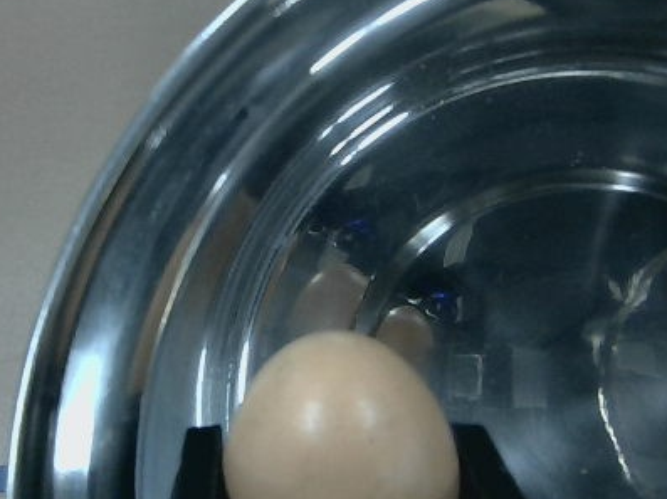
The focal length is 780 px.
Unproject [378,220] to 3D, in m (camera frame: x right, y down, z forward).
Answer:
(0.014, -0.009, 0.235)

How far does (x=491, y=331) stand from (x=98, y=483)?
5.00 inches

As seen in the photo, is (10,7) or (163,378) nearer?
(163,378)

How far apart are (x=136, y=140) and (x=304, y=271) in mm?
98

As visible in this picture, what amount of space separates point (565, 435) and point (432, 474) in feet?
0.368

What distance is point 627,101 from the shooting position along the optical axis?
21.6 centimetres

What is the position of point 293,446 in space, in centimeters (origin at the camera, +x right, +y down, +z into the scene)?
(-0.7, 3.2, 13.0)

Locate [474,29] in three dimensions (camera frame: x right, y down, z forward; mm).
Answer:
(34, -53, 187)

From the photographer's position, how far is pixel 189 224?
6.61 inches

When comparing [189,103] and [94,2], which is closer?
[189,103]

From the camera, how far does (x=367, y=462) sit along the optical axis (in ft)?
0.427

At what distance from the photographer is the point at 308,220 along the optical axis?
0.744 feet

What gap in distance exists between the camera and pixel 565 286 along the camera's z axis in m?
0.235

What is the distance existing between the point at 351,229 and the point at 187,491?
0.116m

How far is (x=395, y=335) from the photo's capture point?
23.8cm

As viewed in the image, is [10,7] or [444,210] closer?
[444,210]

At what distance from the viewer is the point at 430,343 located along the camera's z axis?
237 mm

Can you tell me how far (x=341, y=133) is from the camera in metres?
0.208

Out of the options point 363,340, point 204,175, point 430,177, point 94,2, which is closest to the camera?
point 363,340

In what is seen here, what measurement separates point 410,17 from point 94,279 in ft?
0.287

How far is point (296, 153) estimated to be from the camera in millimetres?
201

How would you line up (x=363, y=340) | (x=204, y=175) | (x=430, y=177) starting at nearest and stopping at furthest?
(x=363, y=340)
(x=204, y=175)
(x=430, y=177)

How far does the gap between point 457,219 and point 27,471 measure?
5.54 inches
